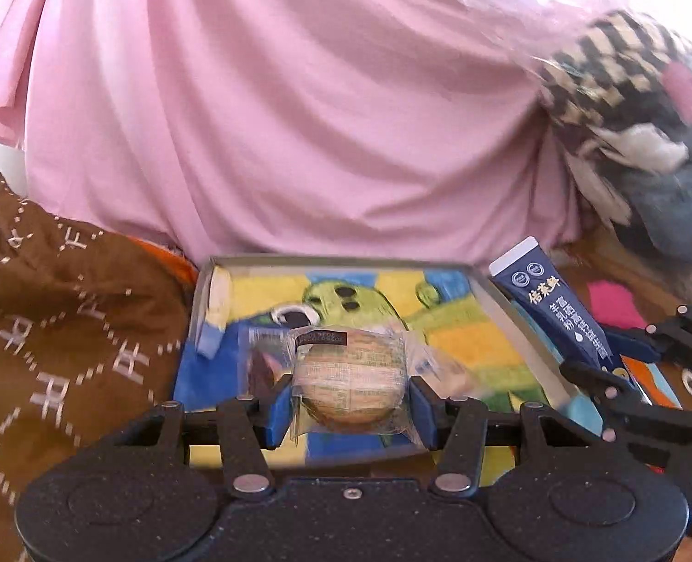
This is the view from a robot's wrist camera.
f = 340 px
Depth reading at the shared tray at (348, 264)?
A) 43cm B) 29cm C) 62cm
A)
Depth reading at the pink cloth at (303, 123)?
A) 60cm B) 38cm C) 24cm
B)
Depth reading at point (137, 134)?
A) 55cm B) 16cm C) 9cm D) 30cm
D)
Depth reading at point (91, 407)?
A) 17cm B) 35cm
A)
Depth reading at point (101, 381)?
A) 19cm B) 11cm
A)
